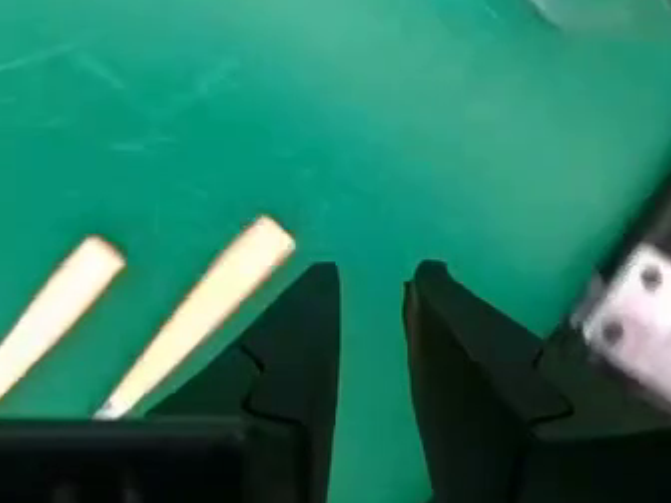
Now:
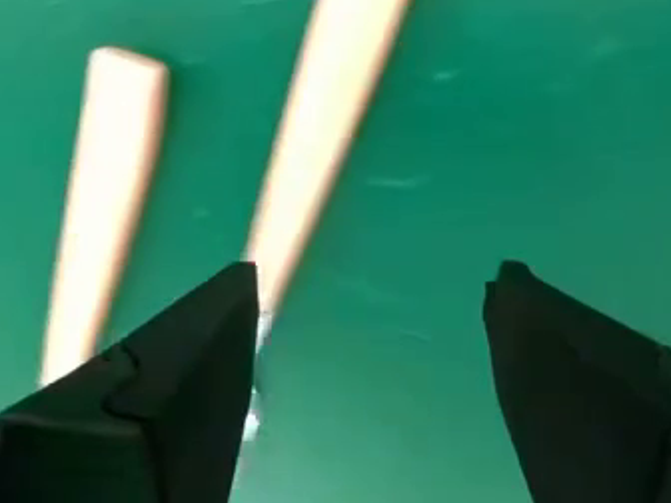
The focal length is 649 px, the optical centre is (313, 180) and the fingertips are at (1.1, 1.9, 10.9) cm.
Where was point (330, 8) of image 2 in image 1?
[221, 273]
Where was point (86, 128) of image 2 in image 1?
[60, 279]
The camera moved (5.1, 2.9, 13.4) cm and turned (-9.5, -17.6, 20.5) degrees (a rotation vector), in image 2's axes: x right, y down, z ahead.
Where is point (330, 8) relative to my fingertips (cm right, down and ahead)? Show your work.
Match in image 1: (221, 273)
Lens distortion: small
Without the rotation = (221, 273) rotated by (9.5, 17.6, -20.5) degrees = (437, 157)
Shift in y = 157 - 8 = 149 px
Pixels from centre = 157 - 180 = -23 px
Depth = (focal length × move down - pixels from centre × move ahead) / shift = (649 × 2.9 - (-23) × 13.4) / 149 = (1882.1 - (-308.2)) / 149 = 2190.3 / 149 = 14.7 cm
Right of the camera = (x - centre x) × depth / focal length = (330 - 313) × 14.7 / 649 = 0.4 cm
Down from the camera = (y - centre y) × depth / focal length = (8 - 180) × 14.7 / 649 = -3.9 cm
Offset = (right, down, depth) - fingertips = (0.4, -3.9, 14.7) - (1.1, 1.9, 10.9) = (-0.7, -5.8, 3.8) cm
Would the fingertips close on that exact spot? no
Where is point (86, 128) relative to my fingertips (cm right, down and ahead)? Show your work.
Match in image 1: (60, 279)
Lens distortion: small
Without the rotation = (60, 279) rotated by (9.5, 17.6, -20.5) degrees = (298, 211)
Shift in x = 298 - 86 = 212 px
Pixels from centre = 298 - 313 = -15 px
Depth = (focal length × move right - pixels from centre × move ahead) / shift = (649 × 5.1 - (-15) × 13.4) / 212 = (3309.9 - (-201)) / 212 = 3510.9 / 212 = 16.6 cm
Right of the camera = (x - centre x) × depth / focal length = (86 - 313) × 16.6 / 649 = -5.8 cm
Down from the camera = (y - centre y) × depth / focal length = (128 - 180) × 16.6 / 649 = -1.3 cm
Offset = (right, down, depth) - fingertips = (-5.8, -1.3, 16.6) - (1.1, 1.9, 10.9) = (-6.9, -3.2, 5.7) cm
Would the fingertips close on that exact spot? no
